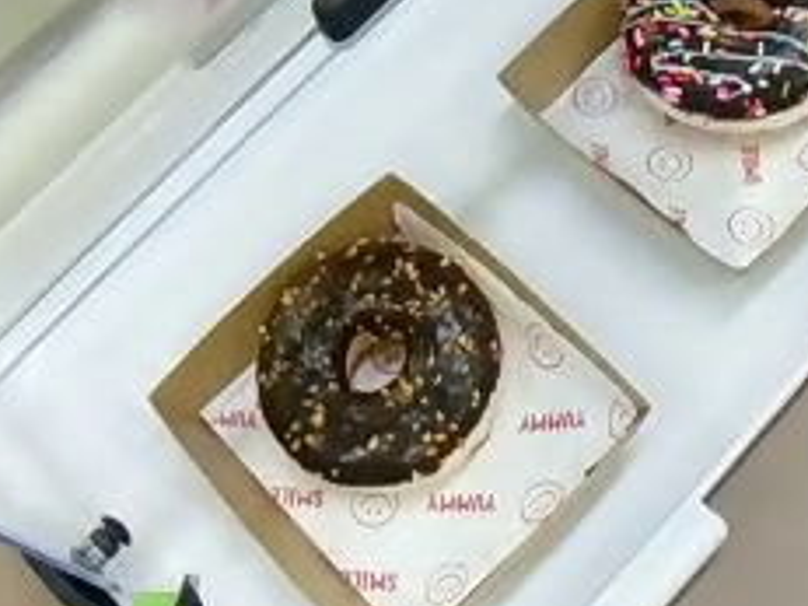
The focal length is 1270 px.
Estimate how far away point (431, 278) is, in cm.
46.6
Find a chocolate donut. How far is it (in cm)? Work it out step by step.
Position in the image: (397, 306)
Opposite edges: (377, 239), (377, 485)
Span in pixels = 485 − 239 = 246 px
Real span ≈ 9.2 cm
Distance from the camera = focal length × real span / span in pixels = 1270 × 9.2 / 246 = 47.5 cm
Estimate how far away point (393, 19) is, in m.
0.551
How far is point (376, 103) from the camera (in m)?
0.531
